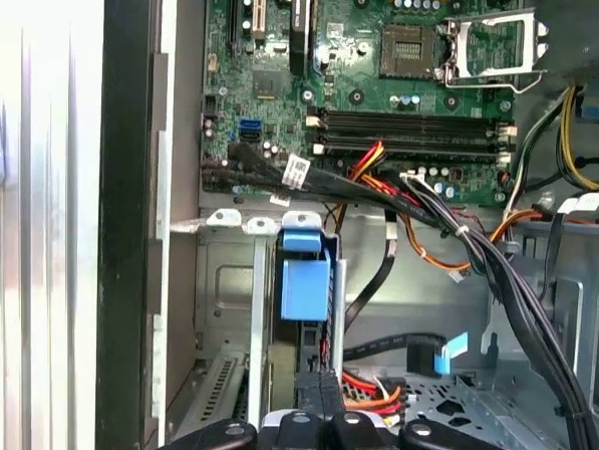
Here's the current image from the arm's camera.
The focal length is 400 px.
the pale blue plug @ x=454, y=351 depth from viewpoint ... 6.3in
range to pixel x=25, y=350 ... 13.1in
viewer distance to pixel x=410, y=352 ... 6.5in
depth of pixel x=206, y=3 ... 12.3in
